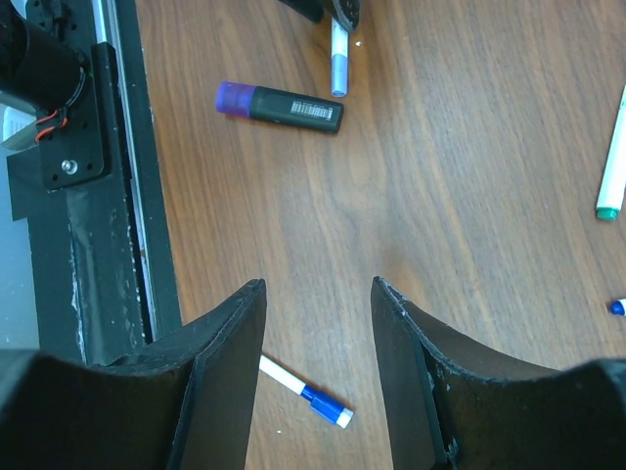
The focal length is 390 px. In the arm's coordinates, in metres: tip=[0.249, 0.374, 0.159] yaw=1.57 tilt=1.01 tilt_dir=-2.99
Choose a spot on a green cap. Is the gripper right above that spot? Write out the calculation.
Green cap: at (604, 214)
Spot straight below the gripper: (363, 286)
Offset right in the image ≈ 0.160 m
Offset up in the image ≈ 0.046 m
Image right, in the arm's axes = (cos(yaw), sin(yaw)) = (cos(1.57), sin(1.57)) = (0.001, 1.000)
Image up, in the arm's axes = (-sin(yaw), cos(yaw)) = (-1.000, 0.001)
Move = offset right * image right + offset up * image up = 0.160 * (0.001, 1.000) + 0.046 * (-1.000, 0.001) = (-0.046, 0.160) m
Target = tip + move = (0.249, 0.374) + (-0.046, 0.160) = (0.203, 0.534) m
Distance to move = sqrt((-0.046)^2 + 0.160^2) = 0.166 m
Lined up (within 0.02 m)? 0.166 >= 0.02, so no
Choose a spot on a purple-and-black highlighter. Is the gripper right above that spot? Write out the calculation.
Purple-and-black highlighter: at (261, 103)
Spot straight below the gripper: (363, 286)
Offset right in the image ≈ -0.077 m
Offset up in the image ≈ 0.144 m
Image right, in the arm's axes = (cos(yaw), sin(yaw)) = (cos(1.57), sin(1.57)) = (0.001, 1.000)
Image up, in the arm's axes = (-sin(yaw), cos(yaw)) = (-1.000, 0.001)
Move = offset right * image right + offset up * image up = -0.077 * (0.001, 1.000) + 0.144 * (-1.000, 0.001) = (-0.144, -0.077) m
Target = tip + move = (0.249, 0.374) + (-0.144, -0.077) = (0.105, 0.297) m
Distance to move = sqrt((-0.144)^2 + (-0.077)^2) = 0.163 m
Lined up (within 0.02 m)? 0.163 >= 0.02, so no
